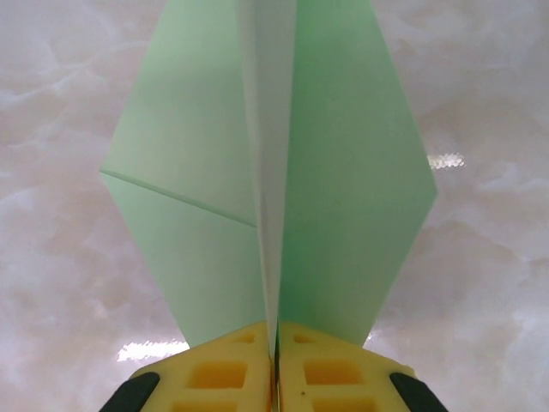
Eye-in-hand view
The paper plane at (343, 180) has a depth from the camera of 4 in.
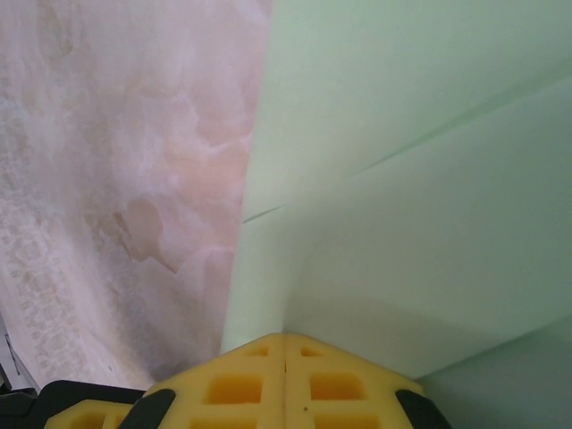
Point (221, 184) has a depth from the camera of 4 in.
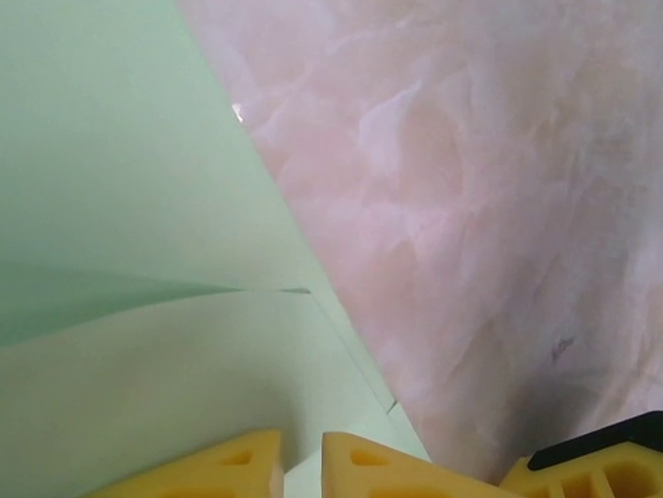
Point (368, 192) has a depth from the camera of 4 in.
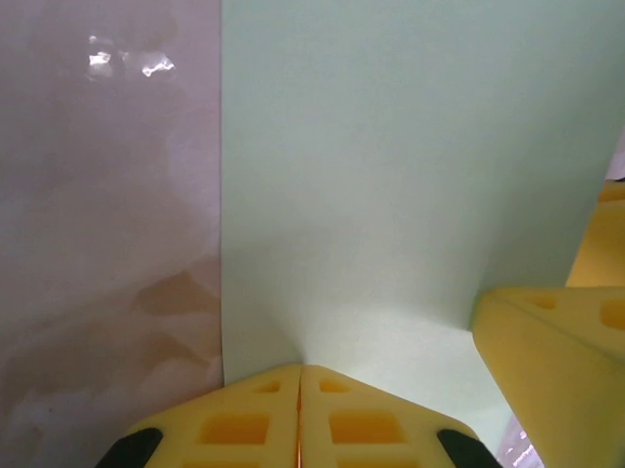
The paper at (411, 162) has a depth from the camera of 3 in.
